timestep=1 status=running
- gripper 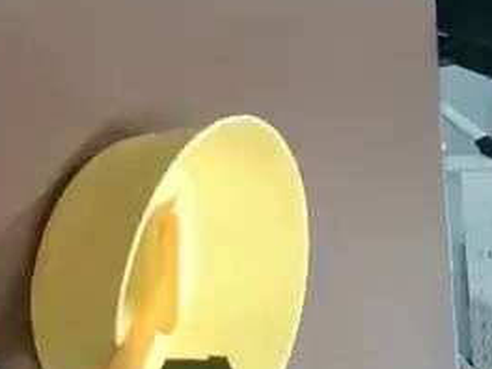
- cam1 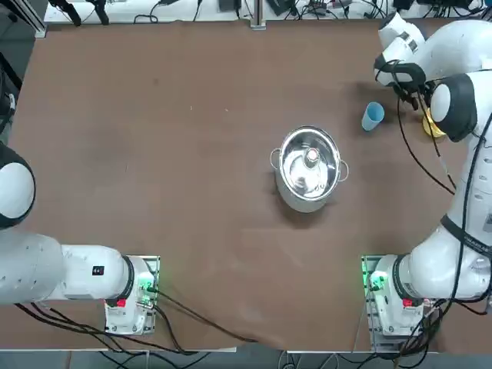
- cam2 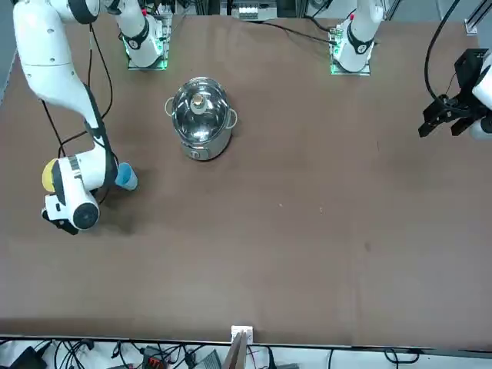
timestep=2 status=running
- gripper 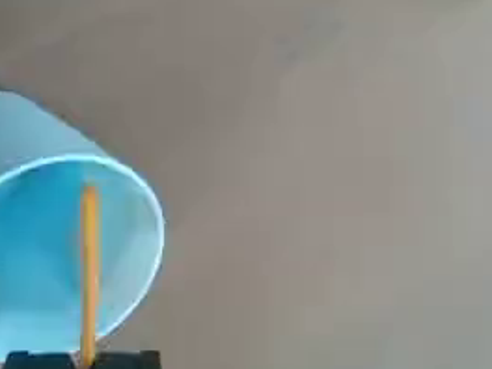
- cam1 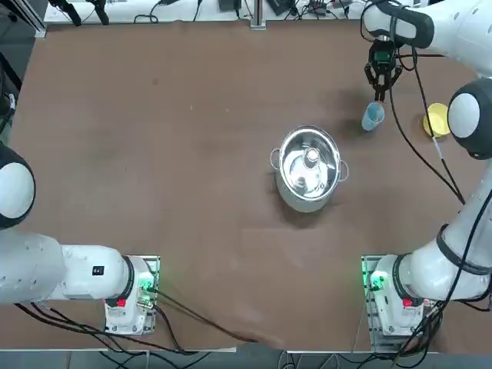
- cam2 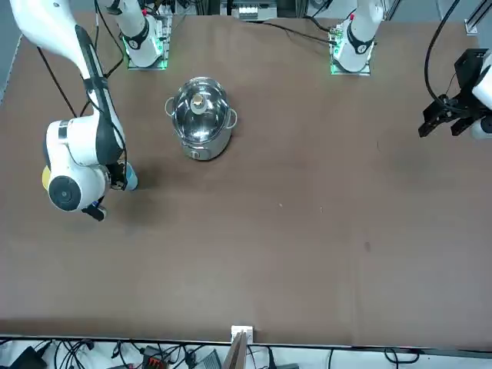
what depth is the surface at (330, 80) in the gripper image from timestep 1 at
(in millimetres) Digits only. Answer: 404
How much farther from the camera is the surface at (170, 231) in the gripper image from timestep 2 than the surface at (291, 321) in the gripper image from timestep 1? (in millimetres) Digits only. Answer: 61
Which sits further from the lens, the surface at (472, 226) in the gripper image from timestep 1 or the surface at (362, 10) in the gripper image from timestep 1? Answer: surface at (472, 226) in the gripper image from timestep 1
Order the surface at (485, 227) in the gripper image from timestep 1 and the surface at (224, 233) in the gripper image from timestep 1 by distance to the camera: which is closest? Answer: surface at (224, 233) in the gripper image from timestep 1
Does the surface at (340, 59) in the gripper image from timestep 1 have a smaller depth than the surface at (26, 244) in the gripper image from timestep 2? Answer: No.
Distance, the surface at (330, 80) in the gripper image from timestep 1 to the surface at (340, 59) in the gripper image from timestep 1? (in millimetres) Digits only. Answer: 16
